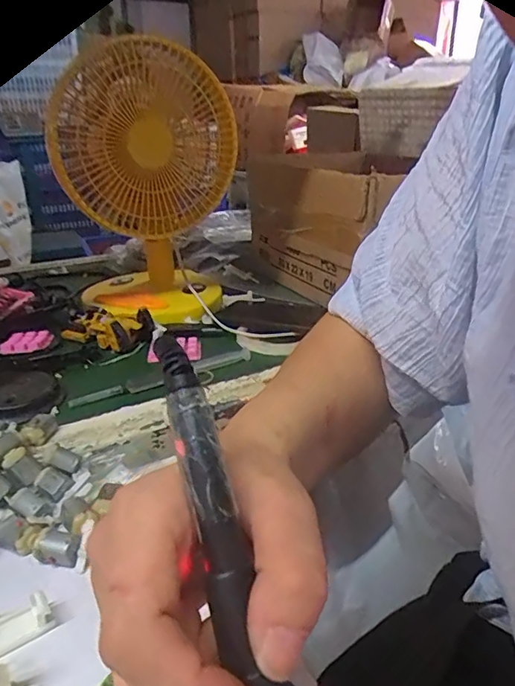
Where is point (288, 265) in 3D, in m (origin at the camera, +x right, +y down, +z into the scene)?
(0.046, -0.115, 0.763)

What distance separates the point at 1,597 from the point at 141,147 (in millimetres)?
491

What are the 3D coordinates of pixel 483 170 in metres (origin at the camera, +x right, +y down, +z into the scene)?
(0.103, -0.079, 0.236)

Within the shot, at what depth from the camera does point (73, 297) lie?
744 mm

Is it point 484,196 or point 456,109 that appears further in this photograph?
point 456,109

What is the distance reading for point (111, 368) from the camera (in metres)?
0.565

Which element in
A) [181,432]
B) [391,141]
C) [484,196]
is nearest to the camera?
[181,432]

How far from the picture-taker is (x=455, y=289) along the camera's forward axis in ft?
0.859

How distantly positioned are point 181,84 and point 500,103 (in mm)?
570

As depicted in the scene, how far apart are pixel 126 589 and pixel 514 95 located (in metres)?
0.247

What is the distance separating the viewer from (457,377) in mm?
293

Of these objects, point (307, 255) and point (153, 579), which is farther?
point (307, 255)

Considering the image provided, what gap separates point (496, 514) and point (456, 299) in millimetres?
105

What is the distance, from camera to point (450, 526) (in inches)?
26.17

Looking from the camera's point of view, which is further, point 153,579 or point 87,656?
point 87,656

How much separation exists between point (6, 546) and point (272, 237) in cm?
57.3

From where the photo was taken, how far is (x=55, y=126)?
556 millimetres

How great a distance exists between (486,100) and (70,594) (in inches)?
13.56

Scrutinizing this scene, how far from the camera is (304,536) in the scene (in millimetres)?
165

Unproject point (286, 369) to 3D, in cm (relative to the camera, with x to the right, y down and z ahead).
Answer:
(1.9, 1.8, 34.5)

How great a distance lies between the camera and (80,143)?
0.591 m

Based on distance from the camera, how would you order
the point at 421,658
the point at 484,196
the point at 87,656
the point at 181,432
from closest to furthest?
1. the point at 181,432
2. the point at 484,196
3. the point at 87,656
4. the point at 421,658

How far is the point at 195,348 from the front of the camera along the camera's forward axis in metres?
0.596
